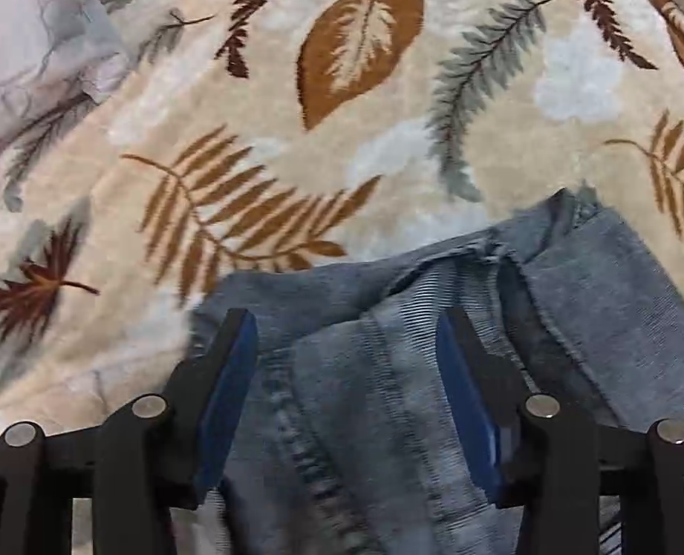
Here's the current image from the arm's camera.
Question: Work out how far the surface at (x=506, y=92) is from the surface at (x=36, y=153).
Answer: 399 mm

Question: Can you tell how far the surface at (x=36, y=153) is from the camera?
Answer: 325 mm

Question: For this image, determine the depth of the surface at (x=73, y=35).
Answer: 285 mm

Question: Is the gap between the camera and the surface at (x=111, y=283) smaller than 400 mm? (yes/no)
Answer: Yes

